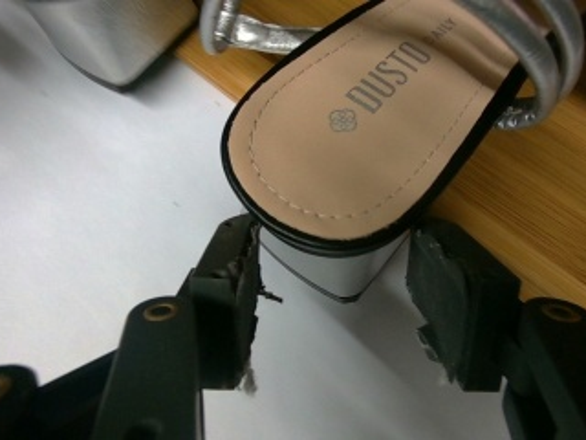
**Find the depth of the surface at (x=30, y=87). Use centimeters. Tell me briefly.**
The surface at (x=30, y=87) is at a depth of 18.4 cm.

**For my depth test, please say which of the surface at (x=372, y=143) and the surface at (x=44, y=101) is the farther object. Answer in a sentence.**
For the surface at (x=372, y=143) versus the surface at (x=44, y=101), the deeper object is the surface at (x=44, y=101).

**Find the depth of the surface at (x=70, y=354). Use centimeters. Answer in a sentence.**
In camera coordinates, the surface at (x=70, y=354) has a depth of 15.0 cm.

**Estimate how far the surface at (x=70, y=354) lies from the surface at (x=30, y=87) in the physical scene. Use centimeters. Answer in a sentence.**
In the real scene, the surface at (x=30, y=87) and the surface at (x=70, y=354) are separated by 12.3 cm, point to point.

